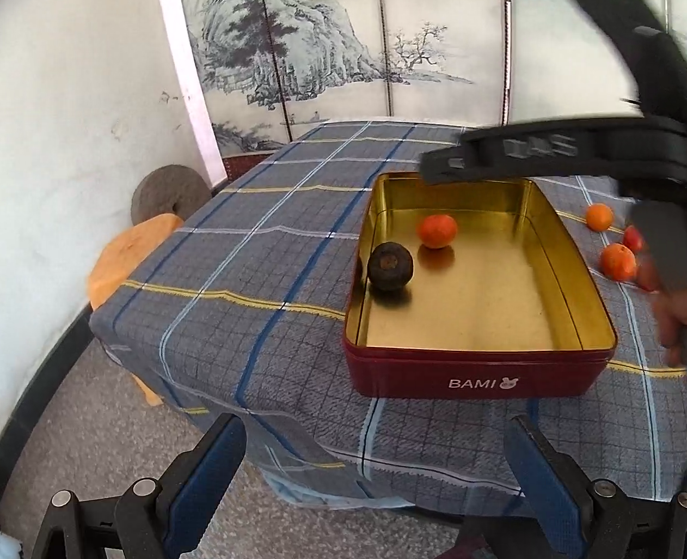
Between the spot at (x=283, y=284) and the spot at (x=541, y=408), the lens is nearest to the spot at (x=541, y=408).
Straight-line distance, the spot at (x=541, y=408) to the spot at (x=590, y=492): 6 in.
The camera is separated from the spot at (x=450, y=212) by 15 in.
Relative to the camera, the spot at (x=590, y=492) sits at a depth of 2 in.
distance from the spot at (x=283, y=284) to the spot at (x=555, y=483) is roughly 11 in
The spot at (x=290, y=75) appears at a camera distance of 50 in.
